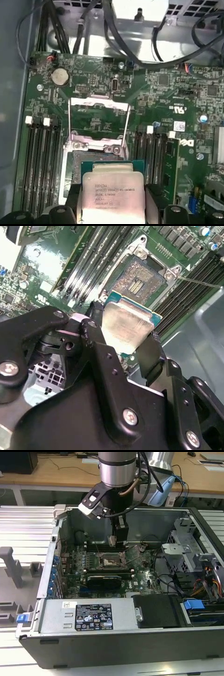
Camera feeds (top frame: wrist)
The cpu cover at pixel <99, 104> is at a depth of 26 centimetres.
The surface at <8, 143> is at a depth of 23 centimetres.
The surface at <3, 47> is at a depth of 20 centimetres.
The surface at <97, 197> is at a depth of 15 centimetres.
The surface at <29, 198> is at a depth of 25 centimetres.
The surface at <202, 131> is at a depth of 27 centimetres.
